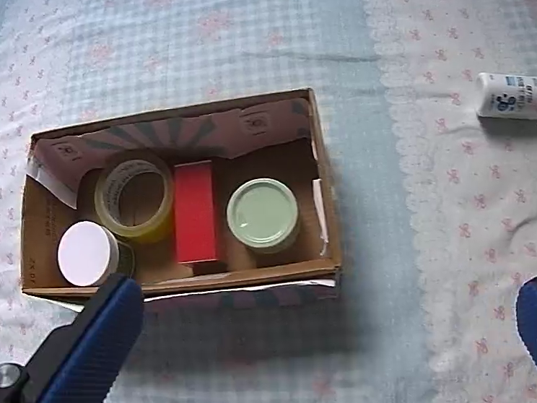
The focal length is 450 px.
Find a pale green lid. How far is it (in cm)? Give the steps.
Position in the image: (263, 209)
Edge pixels: (246, 246), (279, 181)
Span in pixels = sqrt((279 - 246)^2 + (246 - 181)^2) = 73 px
Real span ≈ 7.0 cm
Depth = focal length * real span / span in pixels = 450 * 7.0 / 73 = 43.2 cm
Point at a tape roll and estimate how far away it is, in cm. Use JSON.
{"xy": [136, 164], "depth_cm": 46.1}
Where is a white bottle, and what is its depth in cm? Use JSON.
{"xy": [504, 95], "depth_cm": 44.6}
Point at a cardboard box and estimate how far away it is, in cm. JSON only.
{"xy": [263, 134], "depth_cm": 45.9}
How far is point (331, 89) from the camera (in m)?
0.511
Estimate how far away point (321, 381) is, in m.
0.393
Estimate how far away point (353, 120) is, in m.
0.497
